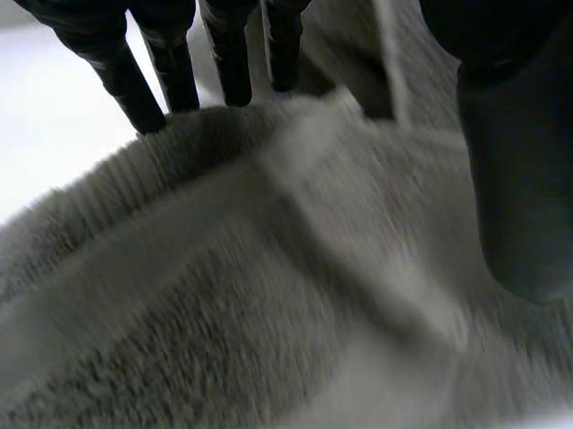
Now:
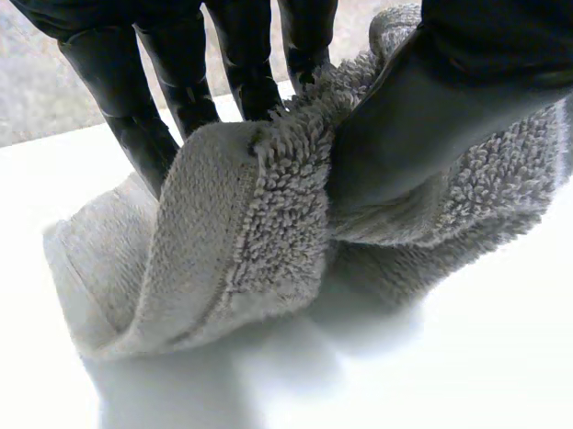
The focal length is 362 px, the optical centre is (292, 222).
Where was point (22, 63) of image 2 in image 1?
out of view
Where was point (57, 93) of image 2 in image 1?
out of view
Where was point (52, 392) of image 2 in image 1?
out of view
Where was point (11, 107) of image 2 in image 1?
out of view
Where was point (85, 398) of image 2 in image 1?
out of view
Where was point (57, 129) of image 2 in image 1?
out of view
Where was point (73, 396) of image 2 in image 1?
out of view
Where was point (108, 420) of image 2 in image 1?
out of view
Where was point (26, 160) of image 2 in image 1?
out of view
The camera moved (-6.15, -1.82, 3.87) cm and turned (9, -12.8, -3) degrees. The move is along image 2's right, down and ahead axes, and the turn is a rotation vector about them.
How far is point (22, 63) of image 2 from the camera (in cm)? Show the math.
In image 1: out of view, so can't triangulate
Depth: about 55.3 cm
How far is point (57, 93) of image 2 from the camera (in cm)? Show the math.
In image 1: out of view, so can't triangulate
Depth: about 58.8 cm
